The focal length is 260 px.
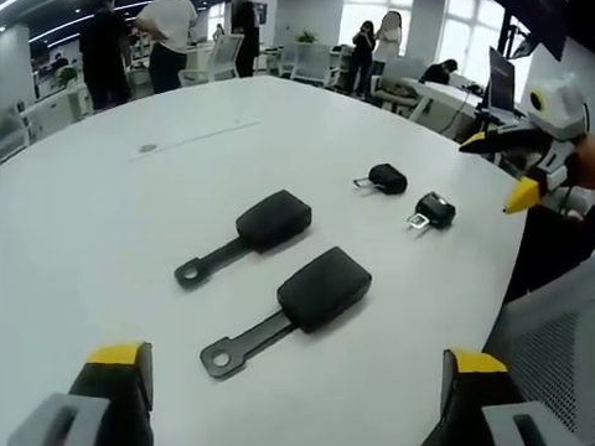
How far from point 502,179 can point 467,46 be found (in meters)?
3.566

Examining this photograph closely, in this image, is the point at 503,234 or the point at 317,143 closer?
the point at 503,234

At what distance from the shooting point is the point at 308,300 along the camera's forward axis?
20.5cm

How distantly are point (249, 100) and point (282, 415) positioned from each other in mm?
680

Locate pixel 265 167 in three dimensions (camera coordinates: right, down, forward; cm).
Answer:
(-4.6, -8.1, 37.9)

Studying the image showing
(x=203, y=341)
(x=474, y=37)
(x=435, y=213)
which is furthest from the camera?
(x=474, y=37)

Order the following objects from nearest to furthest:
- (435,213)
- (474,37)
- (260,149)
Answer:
(435,213), (260,149), (474,37)

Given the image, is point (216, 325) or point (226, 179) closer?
point (216, 325)

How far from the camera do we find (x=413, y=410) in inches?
5.98

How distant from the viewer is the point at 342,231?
0.296 m

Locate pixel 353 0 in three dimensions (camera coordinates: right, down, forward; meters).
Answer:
(0.961, -3.690, 3.118)

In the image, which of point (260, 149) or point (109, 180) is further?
point (260, 149)

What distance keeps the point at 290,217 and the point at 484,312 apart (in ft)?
0.797

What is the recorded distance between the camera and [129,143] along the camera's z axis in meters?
0.420

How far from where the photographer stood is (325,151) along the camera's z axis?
442 millimetres

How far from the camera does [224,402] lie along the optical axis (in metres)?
0.148

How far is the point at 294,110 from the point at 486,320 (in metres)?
0.576

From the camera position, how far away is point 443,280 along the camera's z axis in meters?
0.254

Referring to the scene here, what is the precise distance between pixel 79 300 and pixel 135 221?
0.392ft

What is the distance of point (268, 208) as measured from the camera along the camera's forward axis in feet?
0.899

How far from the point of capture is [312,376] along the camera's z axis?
173 millimetres

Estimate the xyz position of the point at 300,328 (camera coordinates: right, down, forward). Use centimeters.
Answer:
(0.3, 8.6, 20.2)

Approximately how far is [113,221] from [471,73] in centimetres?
401.0
